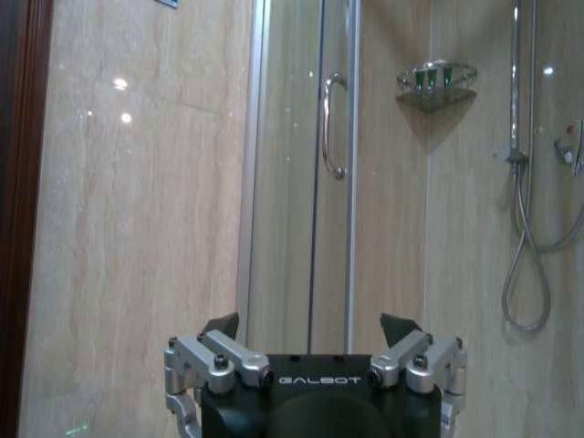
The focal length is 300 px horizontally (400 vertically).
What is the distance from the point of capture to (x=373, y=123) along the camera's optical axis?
3.925ft

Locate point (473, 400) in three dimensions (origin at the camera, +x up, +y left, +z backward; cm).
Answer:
(-47.2, -63.1, -104.9)

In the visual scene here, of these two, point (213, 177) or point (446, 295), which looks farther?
point (446, 295)

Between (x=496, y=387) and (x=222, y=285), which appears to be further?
(x=496, y=387)

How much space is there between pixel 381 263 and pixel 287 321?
17.47 inches

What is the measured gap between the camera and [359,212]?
1.143 metres

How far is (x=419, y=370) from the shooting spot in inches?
5.21

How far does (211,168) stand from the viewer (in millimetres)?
889

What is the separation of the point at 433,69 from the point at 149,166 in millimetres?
1125

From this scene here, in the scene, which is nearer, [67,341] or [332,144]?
[332,144]

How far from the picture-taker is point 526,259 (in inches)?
38.21

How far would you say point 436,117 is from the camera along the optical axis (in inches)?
51.80

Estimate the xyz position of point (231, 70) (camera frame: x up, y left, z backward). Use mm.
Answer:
(355, 198, -924)

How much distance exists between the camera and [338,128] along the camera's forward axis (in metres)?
0.572

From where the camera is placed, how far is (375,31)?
3.966ft

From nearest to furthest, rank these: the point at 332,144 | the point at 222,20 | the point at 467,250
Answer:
the point at 332,144
the point at 222,20
the point at 467,250

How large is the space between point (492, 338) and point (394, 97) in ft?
2.561

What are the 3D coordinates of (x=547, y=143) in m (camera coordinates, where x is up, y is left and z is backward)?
(0.191, -0.815, -0.955)

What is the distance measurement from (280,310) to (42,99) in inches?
29.61

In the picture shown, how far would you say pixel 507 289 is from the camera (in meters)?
1.010

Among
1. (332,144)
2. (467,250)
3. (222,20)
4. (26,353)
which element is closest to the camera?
(332,144)

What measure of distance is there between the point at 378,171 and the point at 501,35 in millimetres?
573

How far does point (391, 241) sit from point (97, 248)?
101.3 centimetres
